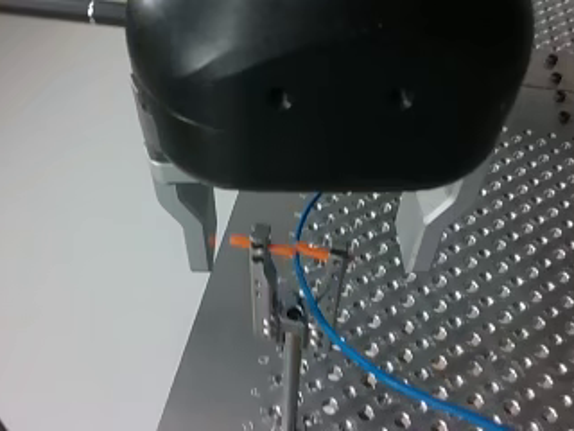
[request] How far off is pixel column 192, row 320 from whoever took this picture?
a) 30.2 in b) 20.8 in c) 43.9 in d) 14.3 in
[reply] d)
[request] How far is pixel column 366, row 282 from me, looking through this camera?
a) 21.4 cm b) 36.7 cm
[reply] b)
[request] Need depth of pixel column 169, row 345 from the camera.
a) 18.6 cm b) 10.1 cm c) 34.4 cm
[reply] c)
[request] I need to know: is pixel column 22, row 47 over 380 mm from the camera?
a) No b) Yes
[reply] b)
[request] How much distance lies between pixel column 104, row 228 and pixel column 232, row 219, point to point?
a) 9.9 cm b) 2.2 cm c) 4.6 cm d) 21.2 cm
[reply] a)
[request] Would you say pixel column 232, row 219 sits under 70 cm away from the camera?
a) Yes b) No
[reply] a)
